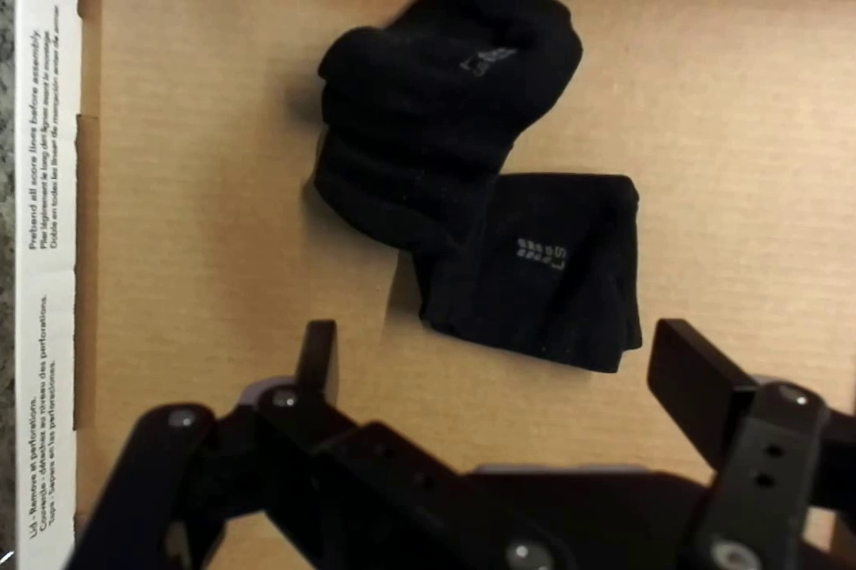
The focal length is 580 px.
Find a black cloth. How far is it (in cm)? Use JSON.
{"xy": [529, 294], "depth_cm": 26.8}
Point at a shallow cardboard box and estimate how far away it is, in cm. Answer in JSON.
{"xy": [725, 104], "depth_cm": 26.1}
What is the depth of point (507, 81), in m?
0.228
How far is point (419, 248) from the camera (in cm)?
25.7
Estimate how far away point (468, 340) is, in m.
0.274
